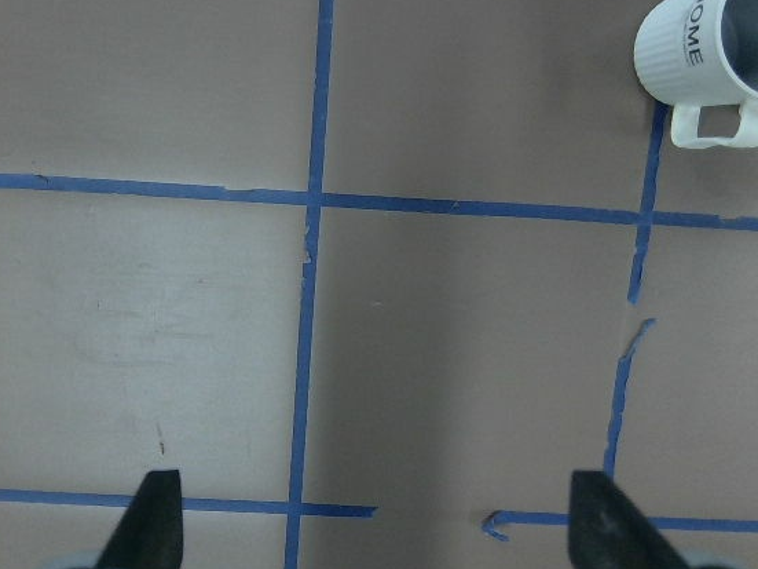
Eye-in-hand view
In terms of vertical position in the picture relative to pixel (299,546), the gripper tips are further up.
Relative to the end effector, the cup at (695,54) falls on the right.
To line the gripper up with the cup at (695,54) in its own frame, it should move 8.0 inches right and 5.9 inches up.
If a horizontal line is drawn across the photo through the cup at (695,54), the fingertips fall below it.
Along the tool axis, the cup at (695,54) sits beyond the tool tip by 9.1 inches.
